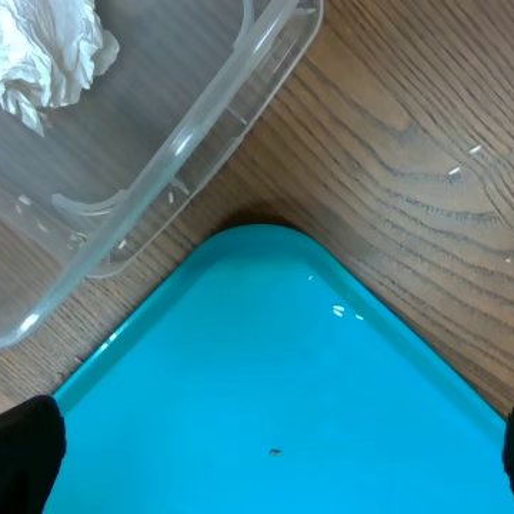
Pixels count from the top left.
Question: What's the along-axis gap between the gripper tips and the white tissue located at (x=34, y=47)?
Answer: About 0.135 meters along the axis.

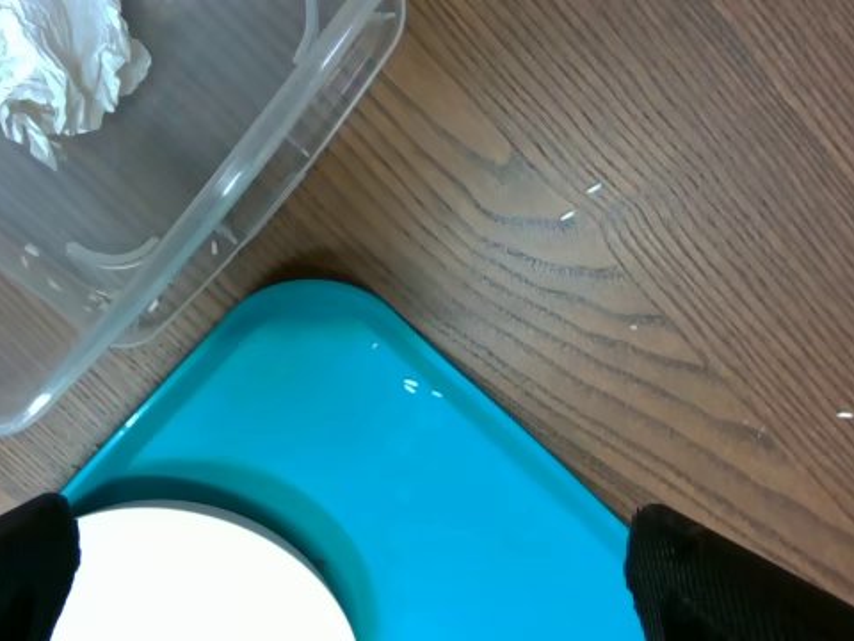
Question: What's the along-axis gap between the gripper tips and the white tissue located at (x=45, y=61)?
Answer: About 0.135 meters along the axis.

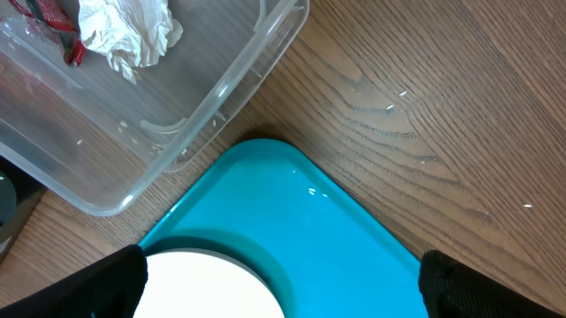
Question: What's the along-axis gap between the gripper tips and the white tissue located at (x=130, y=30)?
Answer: About 0.135 meters along the axis.

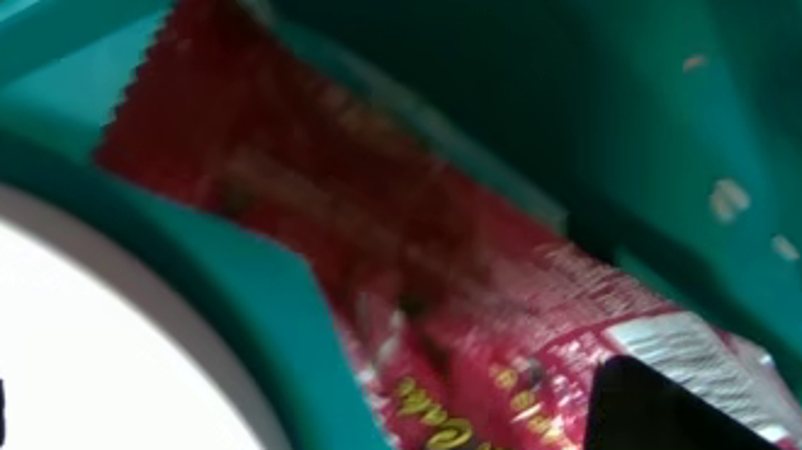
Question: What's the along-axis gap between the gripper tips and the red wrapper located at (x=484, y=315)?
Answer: About 0.034 meters along the axis.

